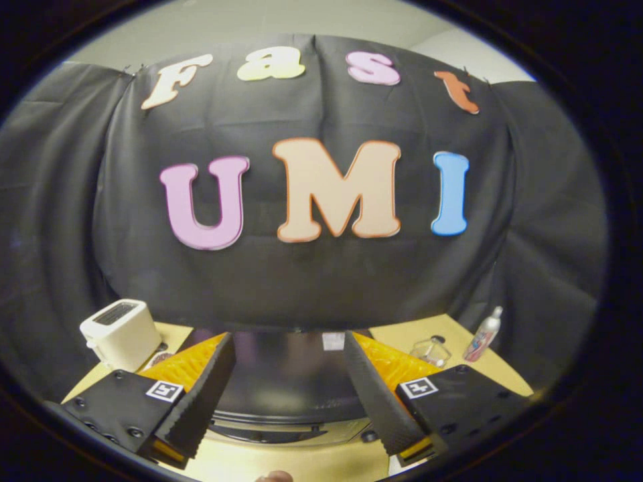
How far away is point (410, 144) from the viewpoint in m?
0.579

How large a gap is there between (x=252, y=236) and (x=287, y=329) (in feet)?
1.216

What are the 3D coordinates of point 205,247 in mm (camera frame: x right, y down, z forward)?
(-342, 19, 589)

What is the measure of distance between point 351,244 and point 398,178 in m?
0.266

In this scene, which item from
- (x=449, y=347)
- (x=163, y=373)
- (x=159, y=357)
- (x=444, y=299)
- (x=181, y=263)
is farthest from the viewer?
(x=444, y=299)

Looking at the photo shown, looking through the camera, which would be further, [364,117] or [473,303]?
[473,303]

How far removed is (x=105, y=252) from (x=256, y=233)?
66.5 centimetres

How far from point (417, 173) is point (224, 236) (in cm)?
61.7

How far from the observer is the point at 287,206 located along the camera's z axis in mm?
585

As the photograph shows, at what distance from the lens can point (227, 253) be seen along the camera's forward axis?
0.598 meters

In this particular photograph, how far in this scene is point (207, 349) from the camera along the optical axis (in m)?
0.101

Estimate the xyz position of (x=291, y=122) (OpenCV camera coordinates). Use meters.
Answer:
(-0.073, -0.395, 0.544)

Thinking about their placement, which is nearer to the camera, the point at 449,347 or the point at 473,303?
the point at 449,347

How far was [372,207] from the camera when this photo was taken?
60.2 cm

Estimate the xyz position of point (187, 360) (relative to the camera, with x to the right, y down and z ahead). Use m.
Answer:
(-0.068, 0.072, 0.082)

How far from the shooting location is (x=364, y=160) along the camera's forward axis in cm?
57.4

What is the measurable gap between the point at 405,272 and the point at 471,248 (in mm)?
296

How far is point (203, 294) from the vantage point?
61.9 cm

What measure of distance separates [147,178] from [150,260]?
325 mm

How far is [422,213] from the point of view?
625 millimetres

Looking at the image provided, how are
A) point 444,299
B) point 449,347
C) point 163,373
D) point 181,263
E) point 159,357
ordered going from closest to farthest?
point 163,373
point 159,357
point 449,347
point 181,263
point 444,299

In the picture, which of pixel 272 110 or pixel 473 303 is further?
pixel 473 303

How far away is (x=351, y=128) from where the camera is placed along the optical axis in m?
0.558
